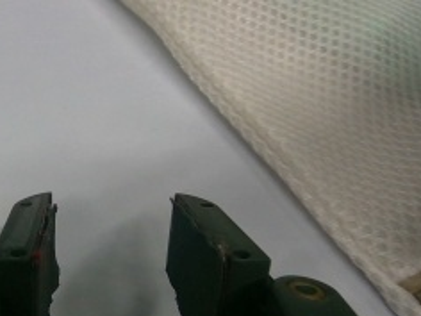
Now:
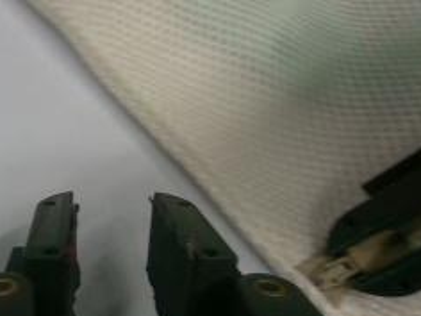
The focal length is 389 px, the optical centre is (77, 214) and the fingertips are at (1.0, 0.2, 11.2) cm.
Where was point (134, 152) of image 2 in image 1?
[223, 152]
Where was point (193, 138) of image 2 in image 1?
[287, 140]
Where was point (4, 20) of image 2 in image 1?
[92, 15]
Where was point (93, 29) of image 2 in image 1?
[186, 25]
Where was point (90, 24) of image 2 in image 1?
[182, 19]
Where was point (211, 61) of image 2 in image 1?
[310, 60]
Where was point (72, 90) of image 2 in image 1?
[160, 87]
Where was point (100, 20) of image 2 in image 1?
[194, 16]
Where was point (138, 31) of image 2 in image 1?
[232, 27]
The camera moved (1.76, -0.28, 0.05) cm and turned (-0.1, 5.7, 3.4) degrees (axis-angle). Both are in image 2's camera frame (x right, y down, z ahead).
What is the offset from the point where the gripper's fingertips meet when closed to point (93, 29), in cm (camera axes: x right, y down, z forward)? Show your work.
In image 1: (186, 25)
Lens distortion: small
With the camera's turn undone = (186, 25) rotated by (0.1, -5.7, -3.4) degrees = (134, 23)
Disparity in x = 134 - 93 = 41 px
Pixels from centre = 134 - 77 = 57 px
Depth = (focal length * move right - pixels from centre * move ahead) / disparity = (389 * 1.76 - 57 * 0.05) / 41 = (684.64 - 2.85) / 41 = 681.79 / 41 = 16.6 cm
Right of the camera = (x - centre x) * depth / focal length = (93 - 77) * 16.6 / 389 = 0.7 cm
Down from the camera = (y - centre y) * depth / focal length = (29 - 214) * 16.6 / 389 = -7.9 cm
Offset = (right, down, depth) - fingertips = (0.7, -7.9, 16.6) - (1.0, 0.2, 11.2) = (-0.3, -8.1, 5.4) cm
Is that point where the fingertips would close? no
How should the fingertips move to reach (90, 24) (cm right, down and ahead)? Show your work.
In image 1: (182, 19)
Lens distortion: small
With the camera's turn undone = (182, 19) rotated by (0.1, -5.7, -3.4) degrees = (130, 17)
Disparity in x = 130 - 90 = 40 px
Pixels from centre = 130 - 77 = 53 px
Depth = (focal length * move right - pixels from centre * move ahead) / disparity = (389 * 1.76 - 53 * 0.05) / 40 = (684.64 - 2.65) / 40 = 681.99 / 40 = 17.0 cm
Right of the camera = (x - centre x) * depth / focal length = (90 - 77) * 17.0 / 389 = 0.6 cm
Down from the camera = (y - centre y) * depth / focal length = (24 - 214) * 17.0 / 389 = -8.3 cm
Offset = (right, down, depth) - fingertips = (0.6, -8.3, 17.0) - (1.0, 0.2, 11.2) = (-0.4, -8.5, 5.8) cm
Is that point where the fingertips would close? no
